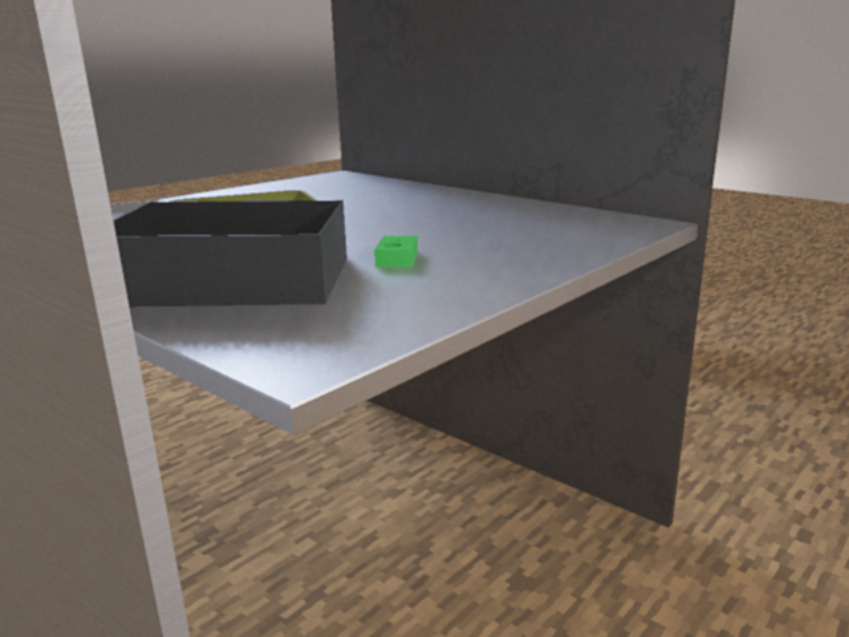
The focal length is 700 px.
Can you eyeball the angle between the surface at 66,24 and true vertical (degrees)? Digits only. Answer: 0
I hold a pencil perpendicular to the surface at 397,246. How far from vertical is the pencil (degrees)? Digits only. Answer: 5
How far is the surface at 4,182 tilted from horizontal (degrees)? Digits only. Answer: 90
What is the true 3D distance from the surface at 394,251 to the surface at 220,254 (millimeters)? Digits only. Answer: 249
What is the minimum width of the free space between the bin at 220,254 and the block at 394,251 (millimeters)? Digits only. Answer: 46
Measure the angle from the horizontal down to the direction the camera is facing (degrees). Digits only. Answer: 21
